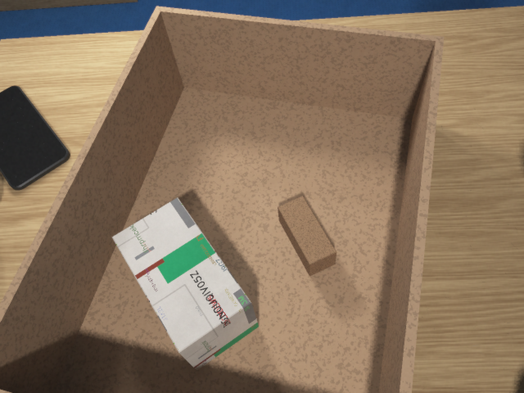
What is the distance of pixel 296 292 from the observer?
0.467 meters

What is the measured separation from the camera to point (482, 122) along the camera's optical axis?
1.821ft

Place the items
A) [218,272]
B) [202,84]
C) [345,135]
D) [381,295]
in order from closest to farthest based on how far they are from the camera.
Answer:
[218,272] → [381,295] → [345,135] → [202,84]

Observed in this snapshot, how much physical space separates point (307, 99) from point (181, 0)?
1.725 meters

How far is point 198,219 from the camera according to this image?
51.6cm

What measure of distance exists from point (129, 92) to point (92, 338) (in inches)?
9.55

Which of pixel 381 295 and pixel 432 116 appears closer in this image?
pixel 432 116

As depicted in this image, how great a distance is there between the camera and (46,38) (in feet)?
2.255

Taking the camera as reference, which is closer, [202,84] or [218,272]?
[218,272]

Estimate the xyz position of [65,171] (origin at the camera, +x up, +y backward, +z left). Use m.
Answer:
(0.029, -0.566, 0.232)

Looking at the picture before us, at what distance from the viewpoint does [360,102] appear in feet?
1.834

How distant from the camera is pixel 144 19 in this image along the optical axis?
2.039 m

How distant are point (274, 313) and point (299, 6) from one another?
1.801 m

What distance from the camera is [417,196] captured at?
0.387 meters

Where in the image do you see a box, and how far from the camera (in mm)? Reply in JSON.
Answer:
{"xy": [306, 236], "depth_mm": 461}

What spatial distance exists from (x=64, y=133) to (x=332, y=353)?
413 mm

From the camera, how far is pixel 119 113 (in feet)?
1.530

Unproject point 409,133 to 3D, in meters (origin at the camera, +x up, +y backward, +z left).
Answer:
(0.073, -0.552, -0.170)
